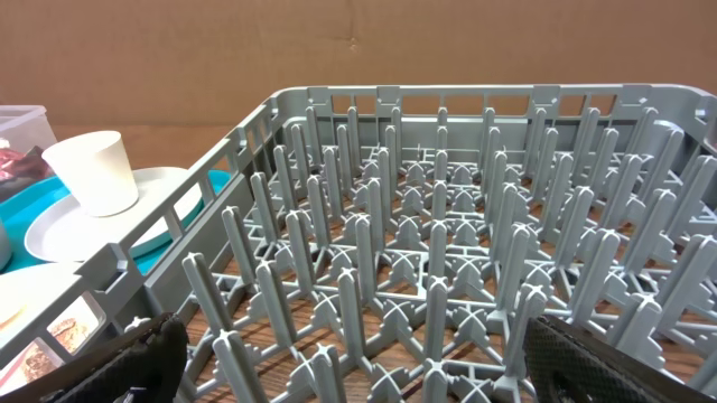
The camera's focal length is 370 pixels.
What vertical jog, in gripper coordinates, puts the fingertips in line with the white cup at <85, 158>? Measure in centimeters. Down: 5.0 centimeters.
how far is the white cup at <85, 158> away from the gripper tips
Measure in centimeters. 42.0 centimeters.
